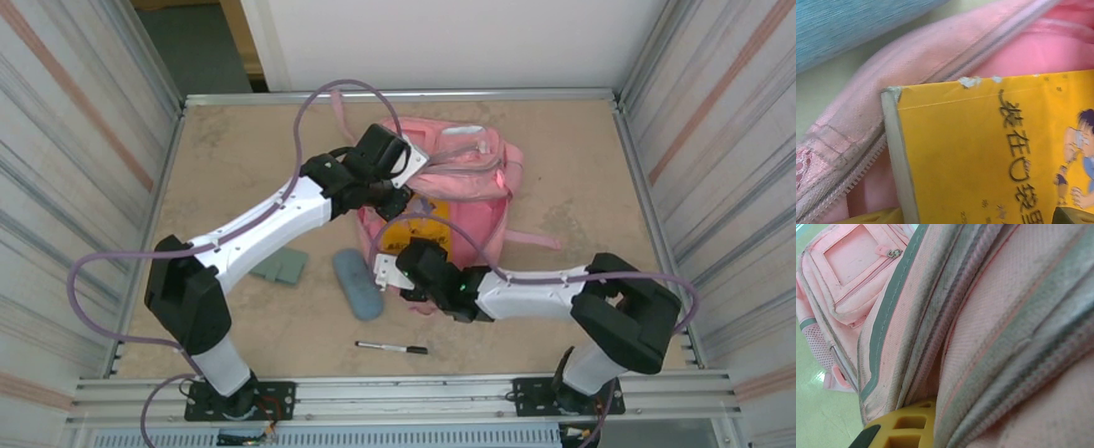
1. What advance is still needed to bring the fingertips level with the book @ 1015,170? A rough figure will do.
about 2 centimeters
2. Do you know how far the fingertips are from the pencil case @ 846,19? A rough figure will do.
about 9 centimeters
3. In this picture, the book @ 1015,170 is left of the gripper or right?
right
